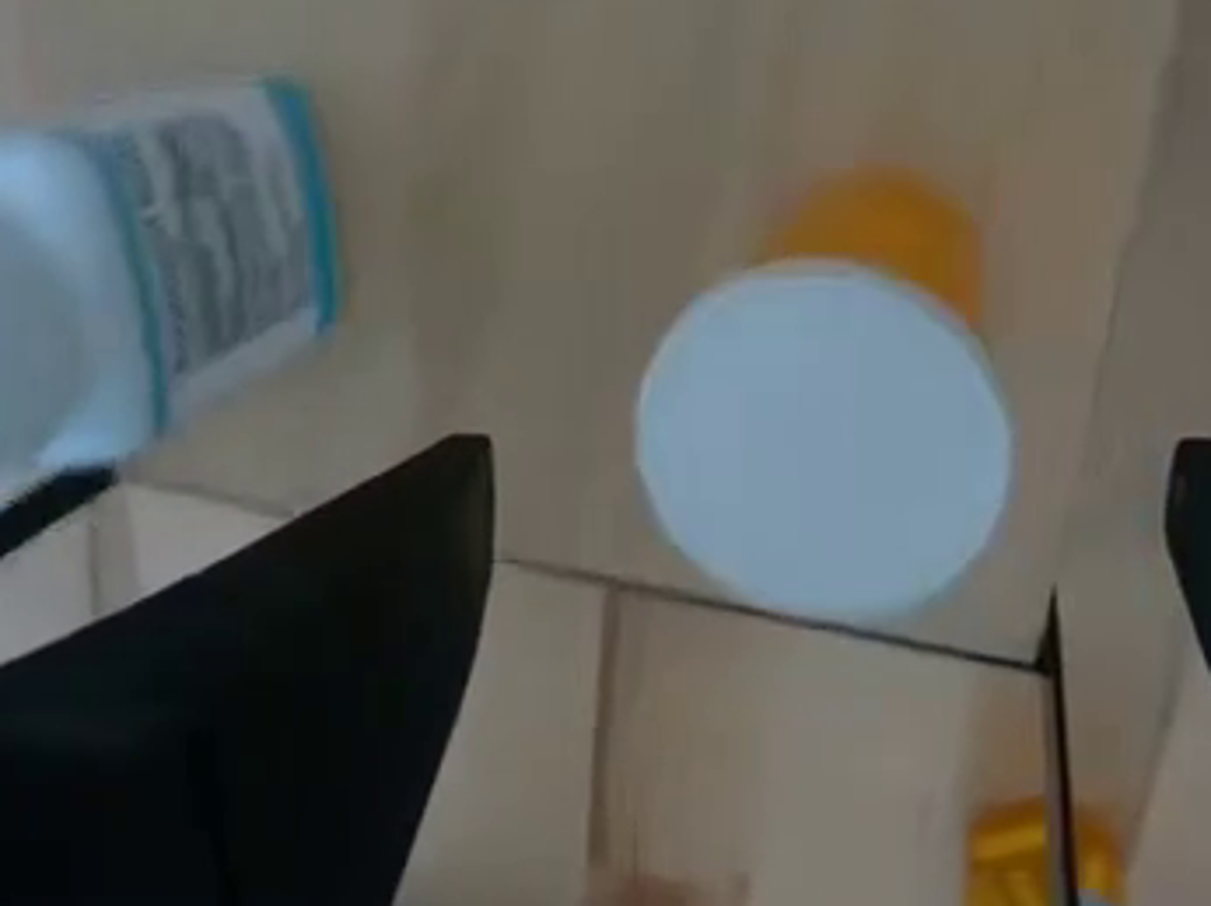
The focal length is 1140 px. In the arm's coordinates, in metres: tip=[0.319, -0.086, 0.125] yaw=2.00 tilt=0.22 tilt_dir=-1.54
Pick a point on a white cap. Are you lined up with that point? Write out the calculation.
White cap: pixel (824, 439)
Where the gripper would land: (887, 389)
Offset right in the image ≈ -0.008 m
Offset up in the image ≈ -0.007 m
Image right, in the arm's axes = (cos(yaw), sin(yaw)) = (cos(2.00), sin(2.00)) = (-0.416, 0.909)
Image up, in the arm's axes = (-sin(yaw), cos(yaw)) = (-0.909, -0.416)
Move = offset right * image right + offset up * image up = -0.008 * (-0.416, 0.909) + (-0.007) * (-0.909, -0.416) = (0.010, -0.004) m
Target = tip + move = (0.319, -0.086) + (0.010, -0.004) = (0.329, -0.090) m
Length of the move = sqrt(0.010^2 + (-0.004)^2) = 0.011 m
Lined up (within 0.02 m)? 0.011 < 0.02, so yes
